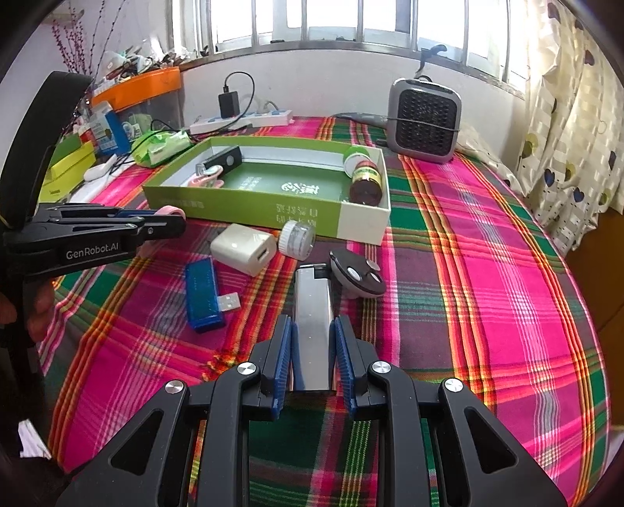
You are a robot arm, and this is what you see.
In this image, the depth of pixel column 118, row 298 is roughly 151 mm.
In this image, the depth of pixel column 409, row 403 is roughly 57 mm.
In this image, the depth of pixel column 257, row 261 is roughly 163 mm.
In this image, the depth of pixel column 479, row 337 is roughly 126 mm.
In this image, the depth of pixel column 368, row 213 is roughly 169 mm.
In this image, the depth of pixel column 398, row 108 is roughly 284 mm.
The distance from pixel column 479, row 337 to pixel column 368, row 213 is 120 mm.
